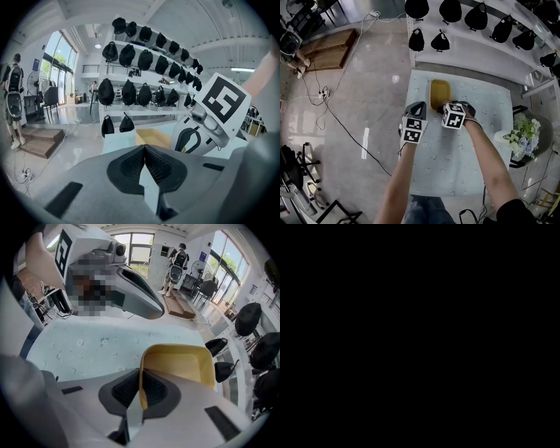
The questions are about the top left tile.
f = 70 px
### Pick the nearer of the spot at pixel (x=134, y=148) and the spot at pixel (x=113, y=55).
The spot at pixel (x=134, y=148)

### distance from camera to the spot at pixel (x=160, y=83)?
78.9 cm

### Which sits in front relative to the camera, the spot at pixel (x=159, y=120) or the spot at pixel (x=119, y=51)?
The spot at pixel (x=119, y=51)

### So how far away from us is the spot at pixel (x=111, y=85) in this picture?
53.0 cm

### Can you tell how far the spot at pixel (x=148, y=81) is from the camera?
71.1 cm

